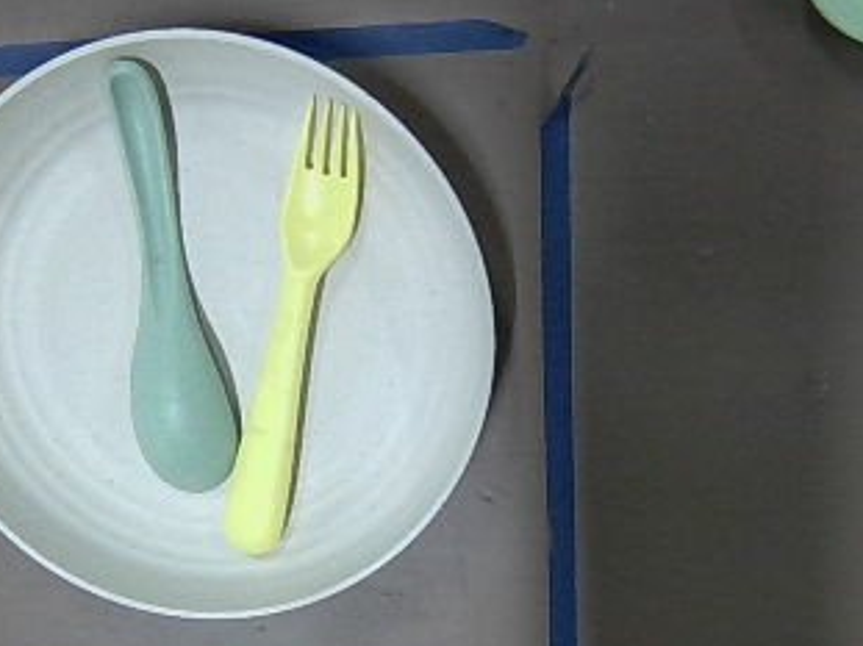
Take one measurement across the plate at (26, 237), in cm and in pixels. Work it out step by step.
Actual size ≈ 20.5 cm
Edges: (199, 31), (199, 616)
Size in the image = 616 - 31 = 585 px
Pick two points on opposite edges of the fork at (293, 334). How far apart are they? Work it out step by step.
Actual size ≈ 16.1 cm
Edges: (247, 552), (343, 105)
Size in the image = √((343 - 247)² + (552 - 105)²) = 457 px
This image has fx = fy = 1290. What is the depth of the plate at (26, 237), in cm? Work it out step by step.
Distance = focal length × actual size / size in the image = 1290 × 20.5 / 585 = 45.2 cm
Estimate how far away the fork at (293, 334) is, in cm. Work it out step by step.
Distance = focal length × actual size / size in the image = 1290 × 16.1 / 457 = 45.4 cm
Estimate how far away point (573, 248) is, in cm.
44.4
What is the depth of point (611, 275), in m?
0.45
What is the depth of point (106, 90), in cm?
42.2
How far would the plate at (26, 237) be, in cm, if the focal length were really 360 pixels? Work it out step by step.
Distance = focal length × actual size / size in the image = 360 × 20.5 / 585 = 12.6 cm
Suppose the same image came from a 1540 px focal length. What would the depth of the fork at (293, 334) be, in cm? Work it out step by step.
Distance = focal length × actual size / size in the image = 1540 × 16.1 / 457 = 54.3 cm
